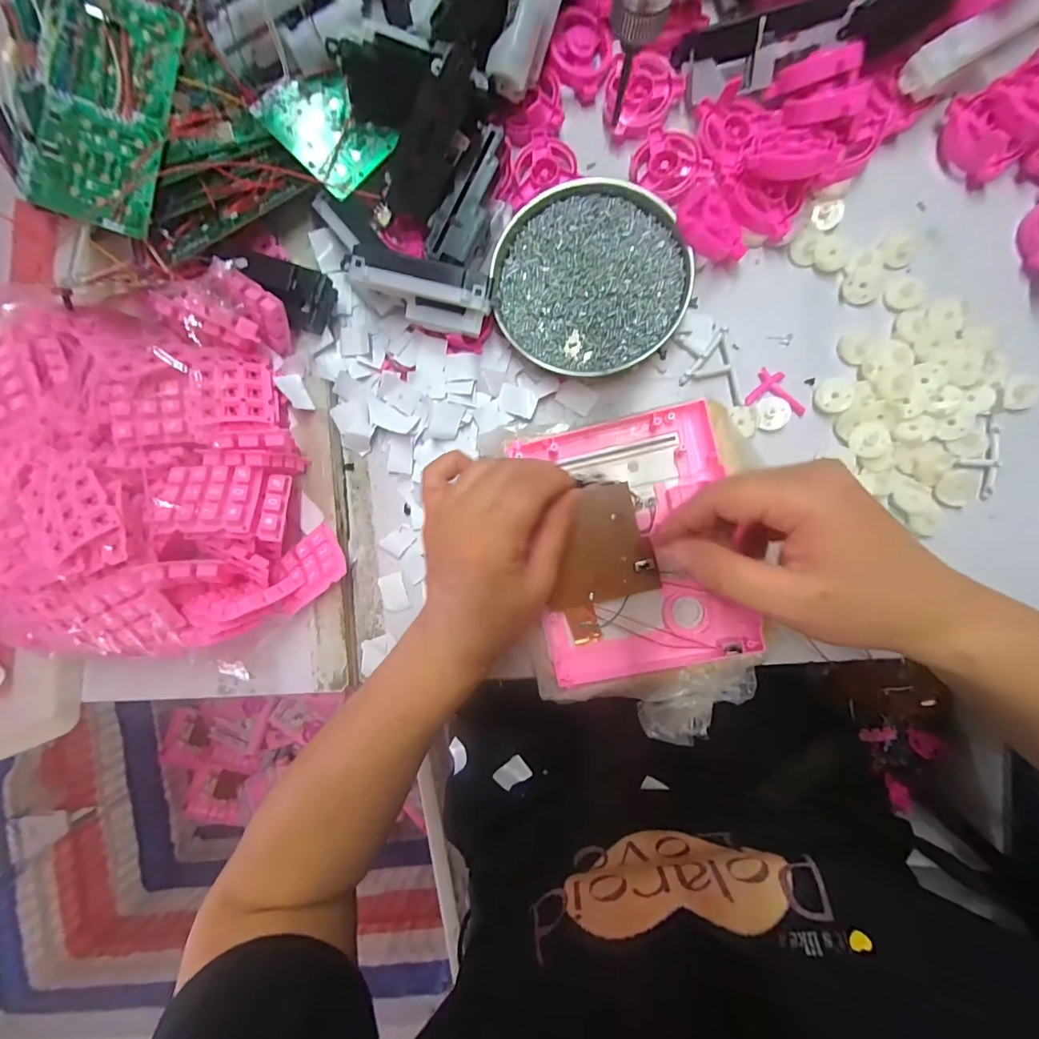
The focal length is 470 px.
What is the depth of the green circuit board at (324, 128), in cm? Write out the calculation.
Opposite edges: (279, 82), (372, 174)
Actual size: about 8.9 cm
Size in the image = sqrt((372 - 279)^2 + (174 - 82)^2) = 131 px
Depth = focal length * actual size / size in the image = 470 * 8.9 / 131 = 31.9 cm
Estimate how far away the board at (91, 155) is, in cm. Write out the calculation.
Opposite edges: (23, 148), (156, 188)
Actual size: about 9.3 cm
Size in the image = sqrt((156 - 23)^2 + (188 - 148)^2) = 139 px
Depth = focal length * actual size / size in the image = 470 * 9.3 / 139 = 31.4 cm
